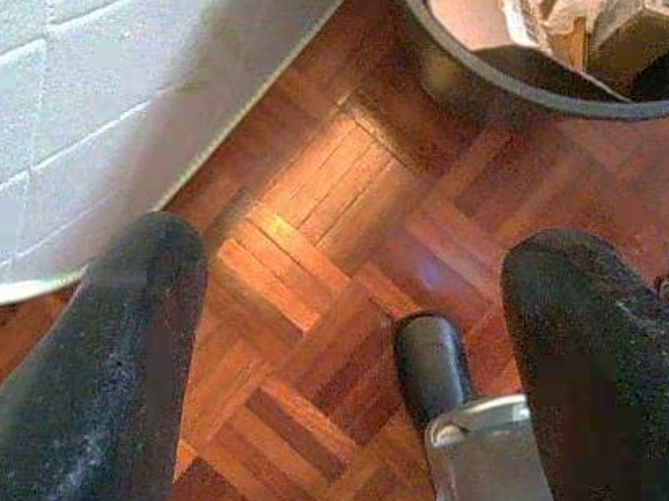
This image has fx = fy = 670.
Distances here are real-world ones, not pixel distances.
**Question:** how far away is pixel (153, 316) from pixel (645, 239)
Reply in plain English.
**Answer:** Taking depth into account, pixel (645, 239) and pixel (153, 316) are 68.3 centimetres apart.

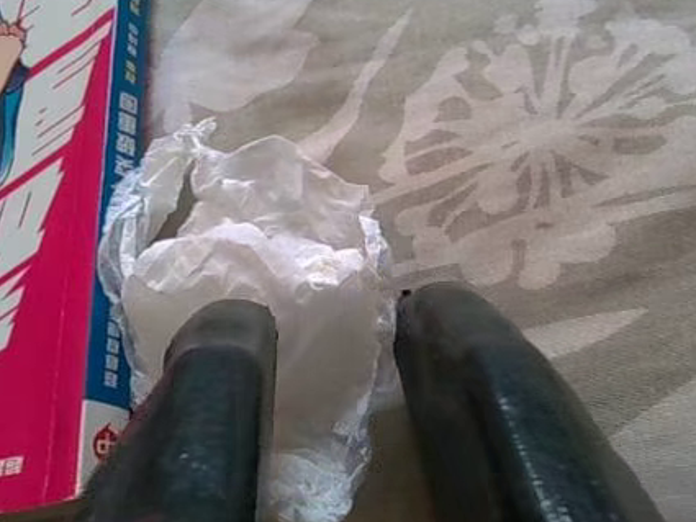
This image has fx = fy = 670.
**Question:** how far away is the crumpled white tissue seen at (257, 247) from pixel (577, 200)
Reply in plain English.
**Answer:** Taking depth into account, pixel (577, 200) and the crumpled white tissue seen at (257, 247) are 5.7 centimetres apart.

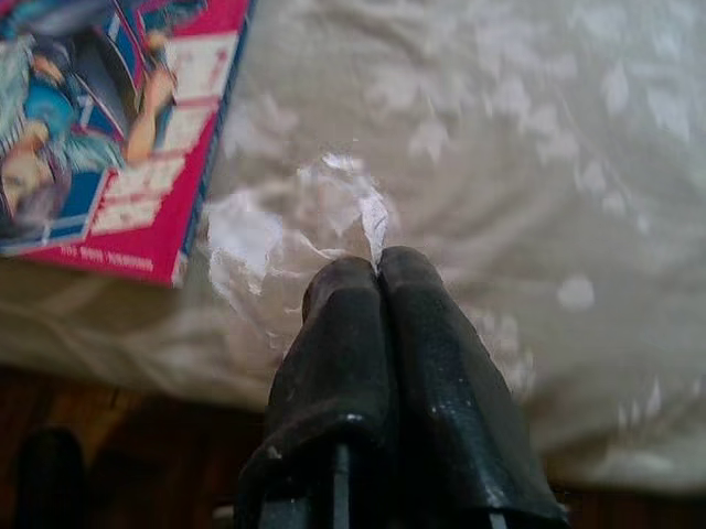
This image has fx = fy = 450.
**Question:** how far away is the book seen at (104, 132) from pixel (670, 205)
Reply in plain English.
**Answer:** Taking depth into account, pixel (670, 205) and the book seen at (104, 132) are 35.2 centimetres apart.

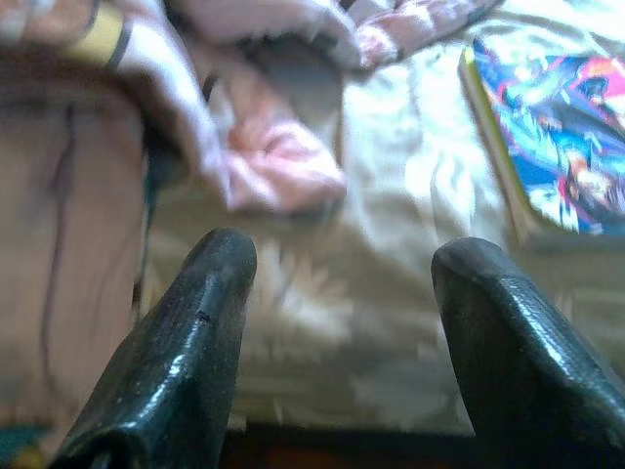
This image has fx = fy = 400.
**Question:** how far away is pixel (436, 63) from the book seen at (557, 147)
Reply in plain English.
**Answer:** Taking depth into account, the book seen at (557, 147) and pixel (436, 63) are 13.4 centimetres apart.

